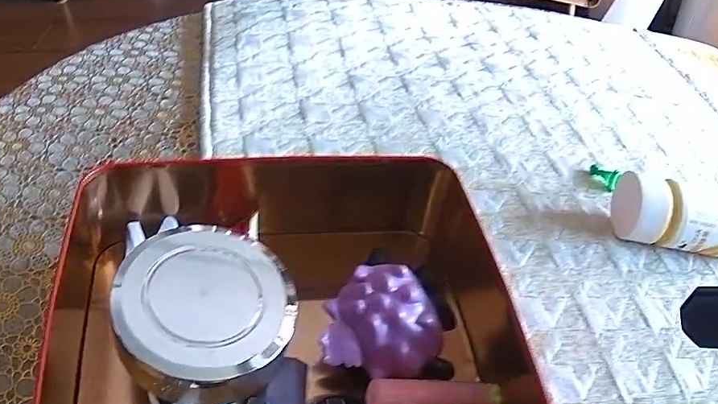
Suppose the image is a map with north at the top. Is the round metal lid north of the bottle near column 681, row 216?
no

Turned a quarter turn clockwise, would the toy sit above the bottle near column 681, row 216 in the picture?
yes

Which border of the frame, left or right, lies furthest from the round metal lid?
right

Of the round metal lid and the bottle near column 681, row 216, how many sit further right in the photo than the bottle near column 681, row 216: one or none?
none

